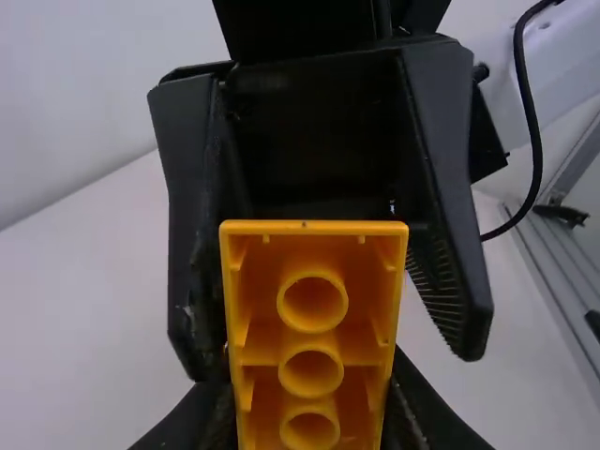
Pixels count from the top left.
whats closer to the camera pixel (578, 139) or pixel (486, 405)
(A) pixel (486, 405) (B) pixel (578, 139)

A

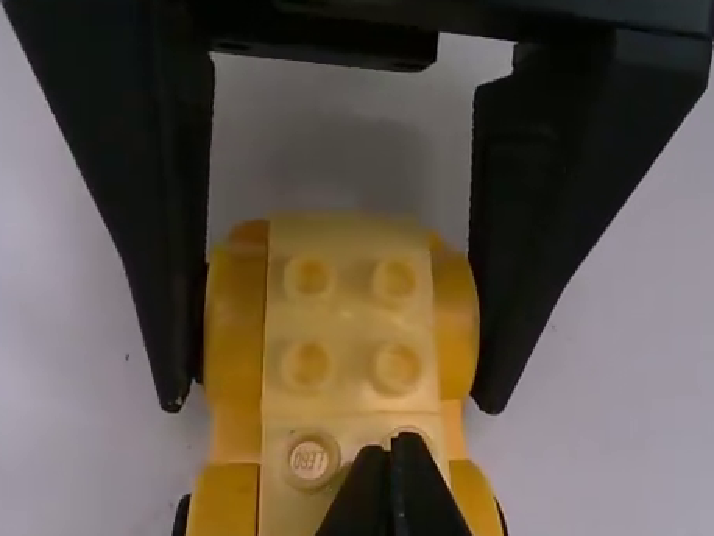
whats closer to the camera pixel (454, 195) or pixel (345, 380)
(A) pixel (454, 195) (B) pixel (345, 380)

B

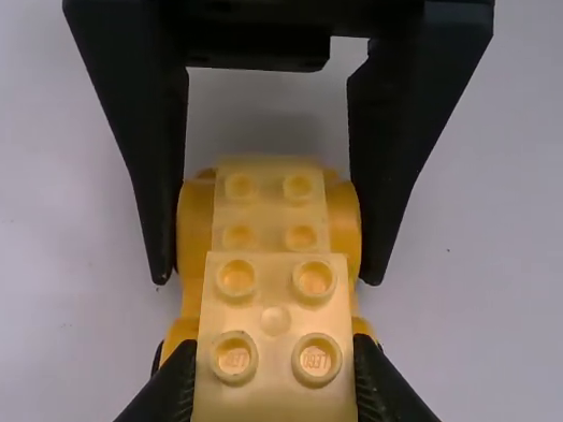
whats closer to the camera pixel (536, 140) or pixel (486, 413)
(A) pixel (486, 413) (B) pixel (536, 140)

A

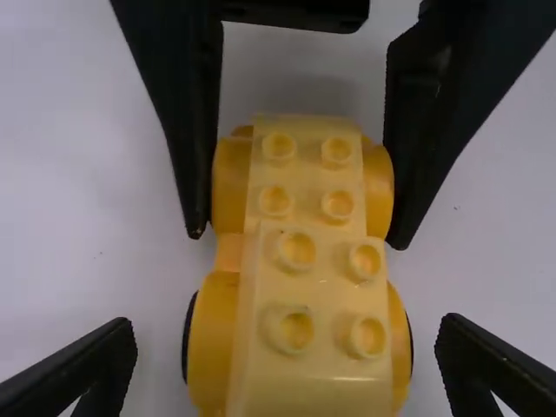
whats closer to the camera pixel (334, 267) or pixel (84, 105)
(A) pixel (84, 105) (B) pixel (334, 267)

B

